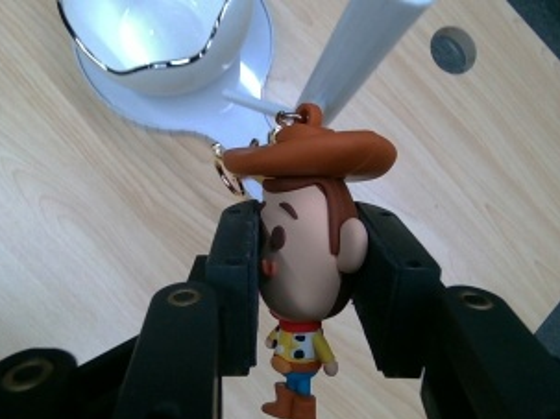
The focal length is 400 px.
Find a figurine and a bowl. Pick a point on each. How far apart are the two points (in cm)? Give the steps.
Figurine: pixel (315, 240), depth ≈ 9.2 cm
Bowl: pixel (163, 43), depth ≈ 34.0 cm
Offset across the image ≈ 18.7 cm
Depth offset = 34.0 − 9.2 = 24.8 cm
Straight-line distance = √(offset across the image² + depth offset²) = √(18.7² + 24.8²) = 31.1 cm
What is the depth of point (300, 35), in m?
0.37
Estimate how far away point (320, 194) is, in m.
0.09
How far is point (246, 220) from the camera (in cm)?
9.8
